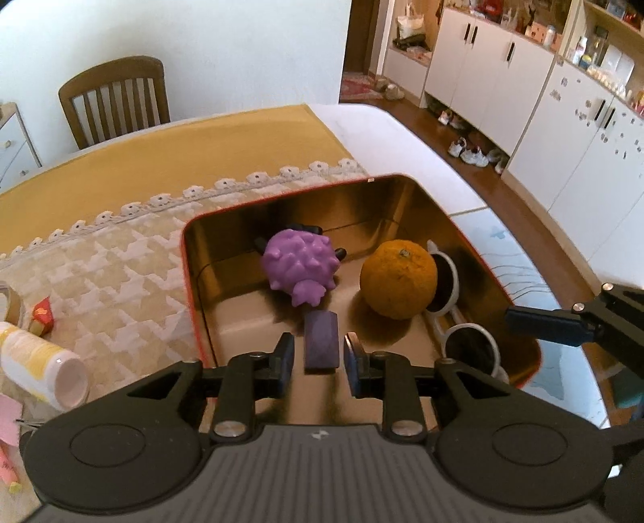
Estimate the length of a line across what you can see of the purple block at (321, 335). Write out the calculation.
Real size ≈ 3.8 cm
Endpoints: (321, 310), (321, 369)
Apparent size = 369 - 310 = 59 px
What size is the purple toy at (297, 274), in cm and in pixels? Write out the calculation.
Real size ≈ 4.7 cm
Endpoints: (292, 303), (306, 231)
Apparent size = √((306 - 292)² + (303 - 231)²) = 73 px
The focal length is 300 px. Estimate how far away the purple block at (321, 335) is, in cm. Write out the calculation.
Distance = focal length · real size / apparent size = 300 · 3.8 / 59 = 19.3 cm
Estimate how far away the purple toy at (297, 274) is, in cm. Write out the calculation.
Distance = focal length · real size / apparent size = 300 · 4.7 / 73 = 19.3 cm
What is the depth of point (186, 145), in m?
0.334
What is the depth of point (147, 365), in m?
0.182
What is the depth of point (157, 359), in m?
0.187
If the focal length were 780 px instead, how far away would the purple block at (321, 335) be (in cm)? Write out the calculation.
Distance = focal length · real size / apparent size = 780 · 3.8 / 59 = 50.2 cm
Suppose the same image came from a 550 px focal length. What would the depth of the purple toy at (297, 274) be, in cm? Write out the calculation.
Distance = focal length · real size / apparent size = 550 · 4.7 / 73 = 35.4 cm
